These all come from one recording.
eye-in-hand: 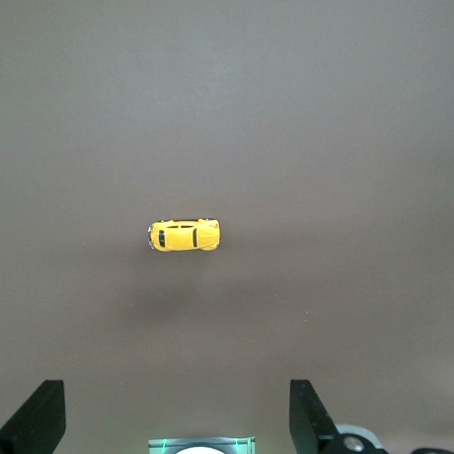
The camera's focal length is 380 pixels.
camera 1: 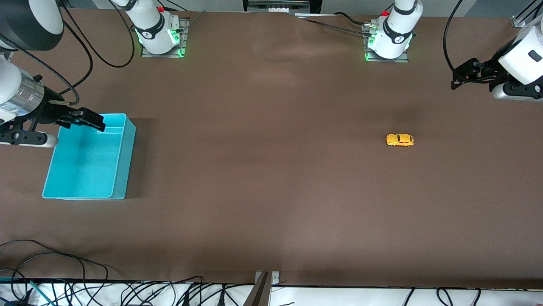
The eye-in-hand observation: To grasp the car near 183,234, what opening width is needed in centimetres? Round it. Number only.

5

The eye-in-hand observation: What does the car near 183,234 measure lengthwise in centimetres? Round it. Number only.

11

